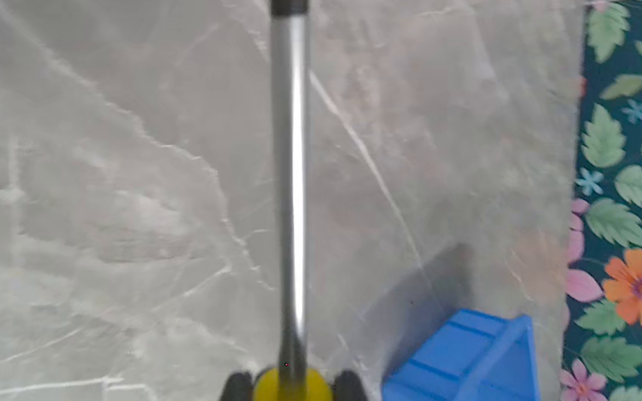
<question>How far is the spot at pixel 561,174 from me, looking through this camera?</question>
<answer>Close to 658 mm.</answer>
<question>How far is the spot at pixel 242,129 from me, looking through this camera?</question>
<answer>Close to 287 mm.</answer>
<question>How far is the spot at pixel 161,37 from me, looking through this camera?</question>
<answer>Close to 243 mm.</answer>
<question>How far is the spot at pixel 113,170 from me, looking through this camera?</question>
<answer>Close to 236 mm.</answer>
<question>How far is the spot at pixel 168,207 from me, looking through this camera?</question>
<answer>Close to 259 mm.</answer>
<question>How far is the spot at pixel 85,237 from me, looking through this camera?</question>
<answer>Close to 231 mm.</answer>
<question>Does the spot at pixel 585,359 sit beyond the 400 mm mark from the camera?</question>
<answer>Yes</answer>
